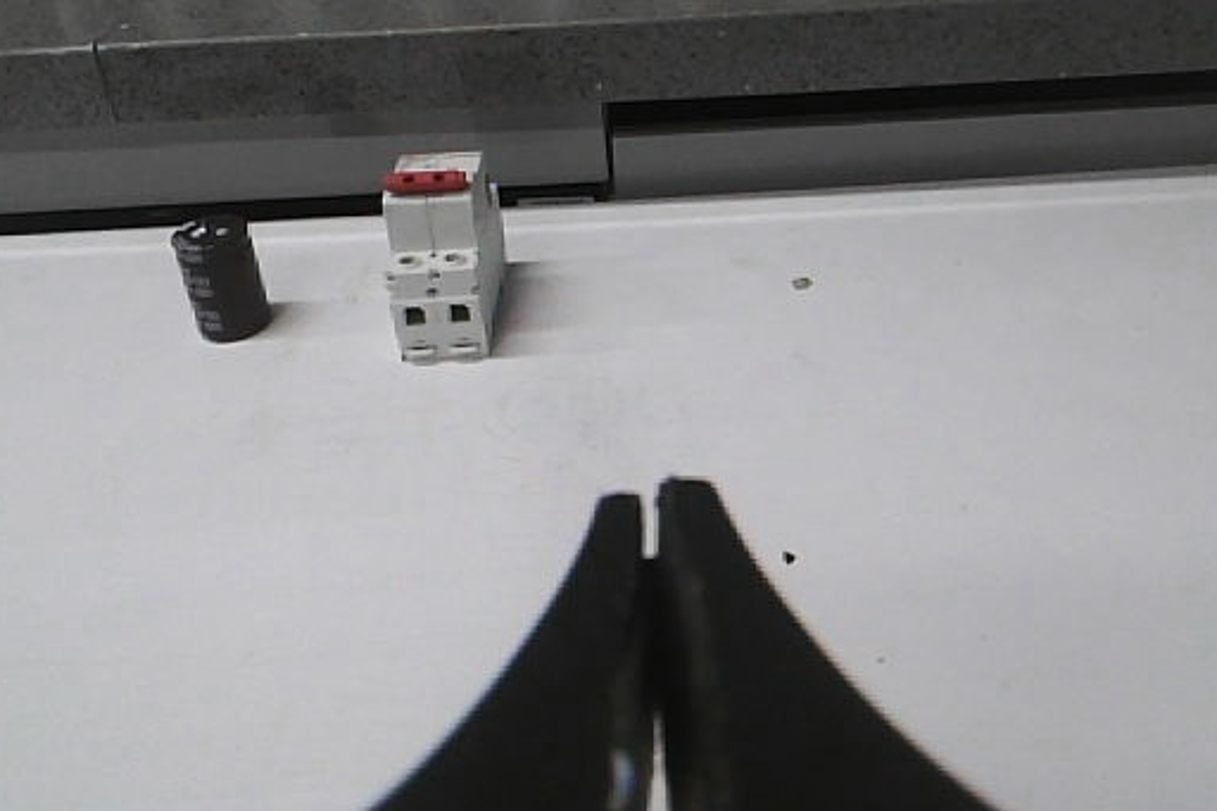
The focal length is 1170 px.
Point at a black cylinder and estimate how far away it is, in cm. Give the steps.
Position in the image: (217, 262)
Edges: (204, 219), (240, 338)
Size in pixels = sqrt((240 - 204)**2 + (338 - 219)**2) = 124 px
Physical size ~ 5.2 cm
Depth = focal length * physical size / size in pixels = 1170 * 5.2 / 124 = 49.1 cm
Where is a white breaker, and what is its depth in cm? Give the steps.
Position in the image: (445, 227)
Edges: (441, 153), (448, 357)
Size in pixels = sqrt((448 - 441)**2 + (357 - 153)**2) = 204 px
Physical size ~ 8.4 cm
Depth = focal length * physical size / size in pixels = 1170 * 8.4 / 204 = 48.2 cm
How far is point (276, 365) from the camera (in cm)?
47.6
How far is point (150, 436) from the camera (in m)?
0.438
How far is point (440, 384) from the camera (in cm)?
45.7
